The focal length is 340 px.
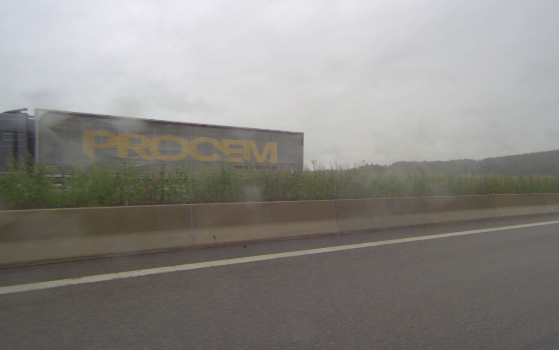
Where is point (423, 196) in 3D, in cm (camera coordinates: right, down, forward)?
(438, 62, 1012)

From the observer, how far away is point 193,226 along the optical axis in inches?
262

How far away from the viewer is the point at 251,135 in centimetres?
1963

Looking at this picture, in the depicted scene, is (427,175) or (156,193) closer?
(156,193)

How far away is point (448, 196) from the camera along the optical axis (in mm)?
10637

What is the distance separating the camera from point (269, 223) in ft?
24.4

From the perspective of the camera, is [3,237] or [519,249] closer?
[3,237]

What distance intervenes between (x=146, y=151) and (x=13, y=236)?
11906 mm

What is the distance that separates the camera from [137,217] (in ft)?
20.3

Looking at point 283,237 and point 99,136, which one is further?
point 99,136

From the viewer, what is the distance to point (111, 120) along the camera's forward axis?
16127 mm

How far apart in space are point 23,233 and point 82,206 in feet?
3.53

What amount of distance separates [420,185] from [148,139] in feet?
42.0

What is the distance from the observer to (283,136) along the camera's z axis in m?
20.6

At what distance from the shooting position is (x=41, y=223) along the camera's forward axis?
5.52 metres

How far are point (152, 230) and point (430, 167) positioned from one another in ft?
33.4

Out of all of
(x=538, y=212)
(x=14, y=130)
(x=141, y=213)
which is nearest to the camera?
(x=141, y=213)

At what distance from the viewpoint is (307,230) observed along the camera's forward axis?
25.6ft

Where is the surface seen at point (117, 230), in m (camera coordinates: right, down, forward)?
(-2.84, 0.94, 6.04)

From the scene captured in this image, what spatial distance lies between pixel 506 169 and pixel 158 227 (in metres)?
14.1

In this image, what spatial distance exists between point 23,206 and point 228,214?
145 inches

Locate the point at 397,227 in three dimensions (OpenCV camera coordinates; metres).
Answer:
(3.15, 1.34, 8.95)

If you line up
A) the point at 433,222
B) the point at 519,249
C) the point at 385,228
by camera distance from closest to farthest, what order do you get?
the point at 519,249
the point at 385,228
the point at 433,222
